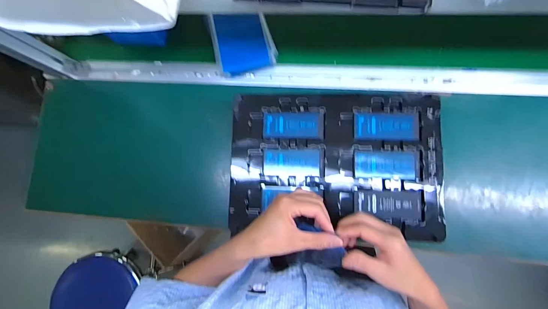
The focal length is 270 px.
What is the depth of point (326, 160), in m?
0.43
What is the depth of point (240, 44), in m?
0.53
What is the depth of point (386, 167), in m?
0.43
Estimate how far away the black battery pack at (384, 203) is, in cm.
42.3
